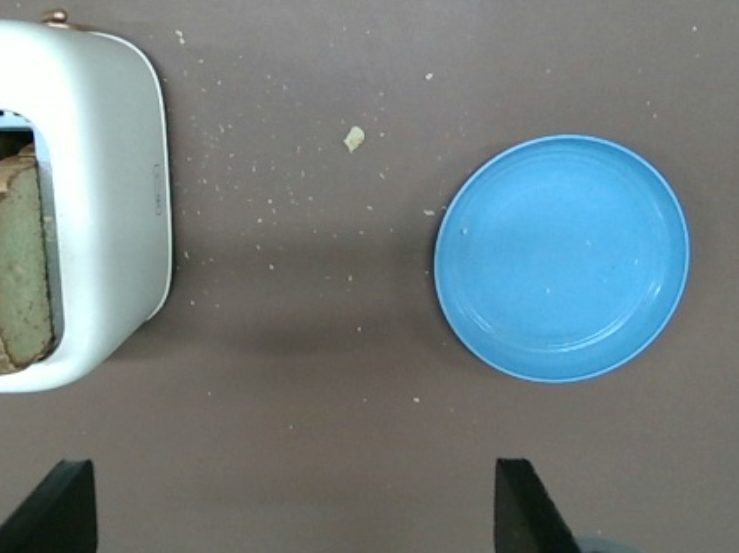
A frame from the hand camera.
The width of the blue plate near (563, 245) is 19.7cm.
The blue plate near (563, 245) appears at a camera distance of 54.2cm.
